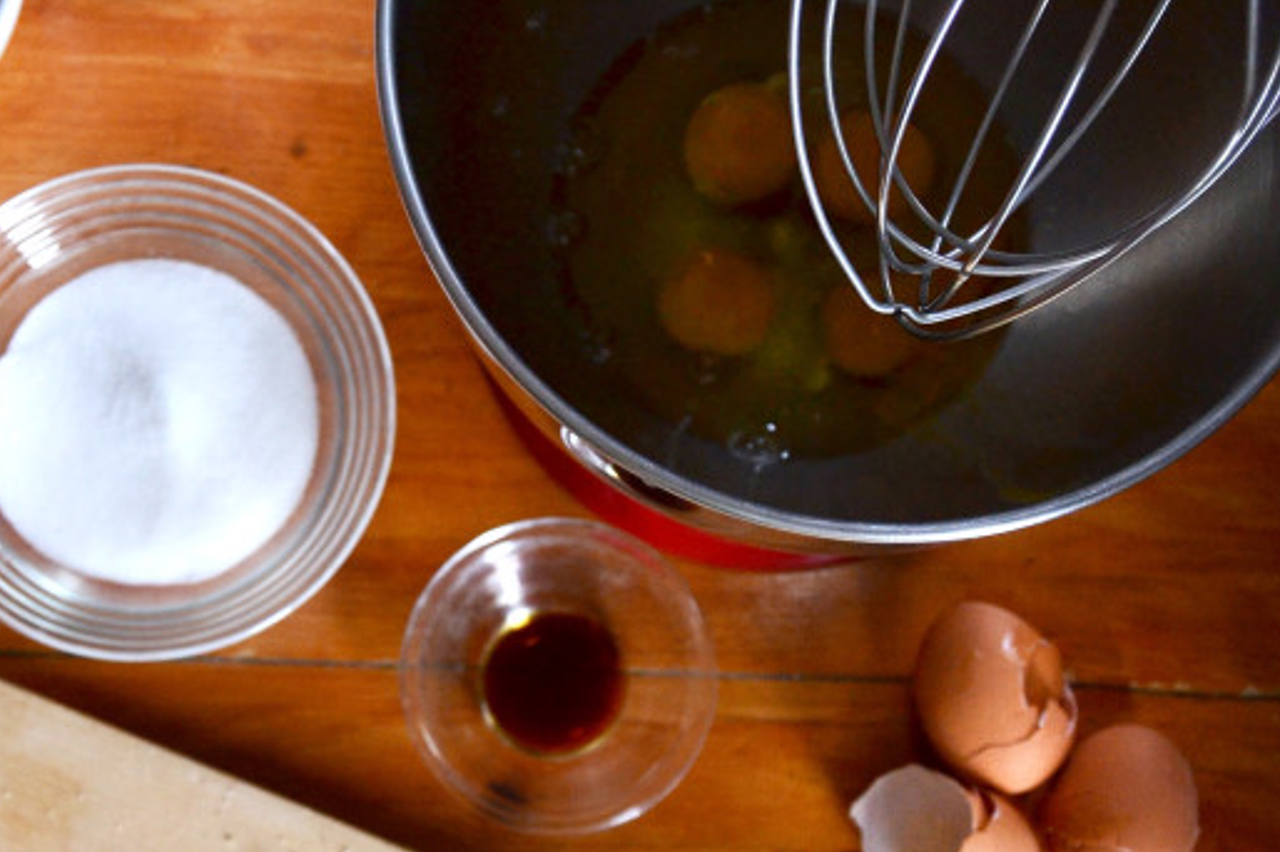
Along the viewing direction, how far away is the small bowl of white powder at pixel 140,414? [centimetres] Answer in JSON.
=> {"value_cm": 63.3}
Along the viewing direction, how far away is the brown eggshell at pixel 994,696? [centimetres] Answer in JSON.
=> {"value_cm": 61.1}
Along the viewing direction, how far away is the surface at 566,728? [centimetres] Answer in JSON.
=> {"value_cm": 64.9}
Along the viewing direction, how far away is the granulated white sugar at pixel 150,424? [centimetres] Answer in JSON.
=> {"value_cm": 63.3}
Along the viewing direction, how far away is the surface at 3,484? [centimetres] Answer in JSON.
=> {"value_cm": 63.9}
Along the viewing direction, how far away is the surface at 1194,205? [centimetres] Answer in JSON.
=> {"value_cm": 57.1}
